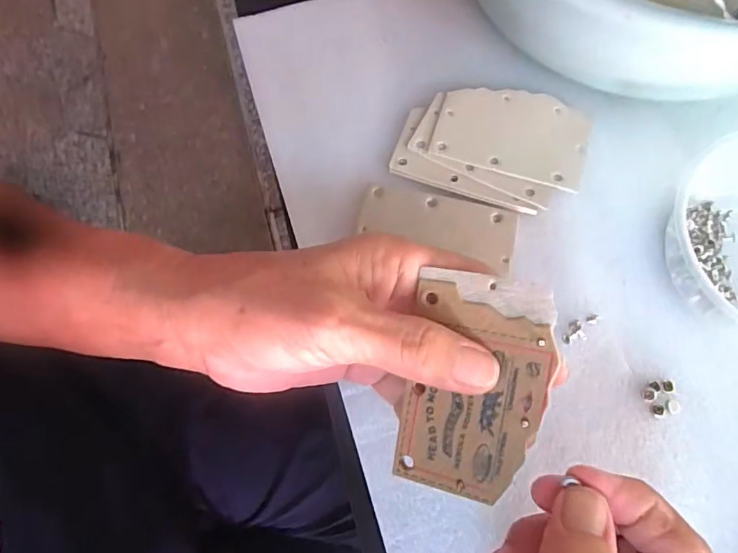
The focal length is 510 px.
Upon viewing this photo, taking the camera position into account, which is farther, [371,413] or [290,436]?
[290,436]

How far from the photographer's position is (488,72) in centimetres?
30.1

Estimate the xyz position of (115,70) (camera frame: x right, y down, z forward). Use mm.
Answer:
(-586, -477, 1224)

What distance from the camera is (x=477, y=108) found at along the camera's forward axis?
293 mm

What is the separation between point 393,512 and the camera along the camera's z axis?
0.768 feet

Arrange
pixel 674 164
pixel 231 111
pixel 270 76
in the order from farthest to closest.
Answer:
1. pixel 231 111
2. pixel 270 76
3. pixel 674 164

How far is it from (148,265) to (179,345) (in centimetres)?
3.6

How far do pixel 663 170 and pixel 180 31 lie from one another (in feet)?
4.077

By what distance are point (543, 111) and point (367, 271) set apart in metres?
0.168

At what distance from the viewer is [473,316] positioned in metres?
0.194

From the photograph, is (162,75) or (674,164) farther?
(162,75)

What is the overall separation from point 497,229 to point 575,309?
2.29 inches

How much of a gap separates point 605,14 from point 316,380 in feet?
0.694

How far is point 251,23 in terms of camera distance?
12.90 inches

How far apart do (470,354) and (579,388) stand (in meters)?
0.096

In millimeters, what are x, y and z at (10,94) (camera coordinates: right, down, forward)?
(-834, -425, 1244)

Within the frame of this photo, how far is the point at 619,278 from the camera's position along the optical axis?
26.6cm

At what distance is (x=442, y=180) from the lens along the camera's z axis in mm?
283

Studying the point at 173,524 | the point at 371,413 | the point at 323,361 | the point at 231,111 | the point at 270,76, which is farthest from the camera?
the point at 231,111

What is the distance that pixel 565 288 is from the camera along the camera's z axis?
0.867ft

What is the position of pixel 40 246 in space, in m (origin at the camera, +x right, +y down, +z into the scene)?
(-0.147, -0.014, 0.238)

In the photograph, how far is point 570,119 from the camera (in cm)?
28.9
